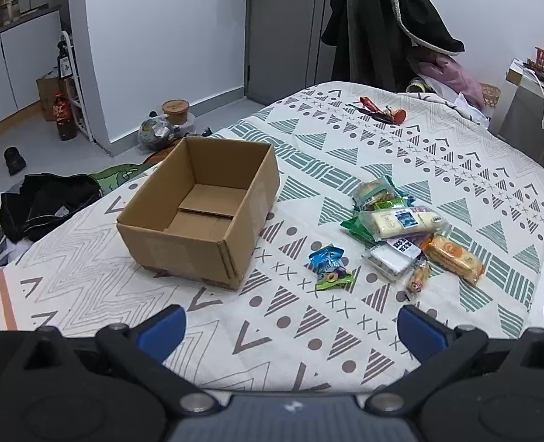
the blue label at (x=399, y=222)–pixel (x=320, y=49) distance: 132 centimeters.
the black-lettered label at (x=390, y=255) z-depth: 41 centimeters.
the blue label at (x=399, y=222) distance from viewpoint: 42 centimeters.
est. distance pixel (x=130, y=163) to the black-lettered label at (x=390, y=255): 130 centimeters.
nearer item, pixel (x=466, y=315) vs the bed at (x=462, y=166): Pixel (x=466, y=315).
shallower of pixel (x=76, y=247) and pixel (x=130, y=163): Pixel (x=76, y=247).
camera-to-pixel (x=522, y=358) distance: 6 centimeters.
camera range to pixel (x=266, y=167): 44 centimeters.
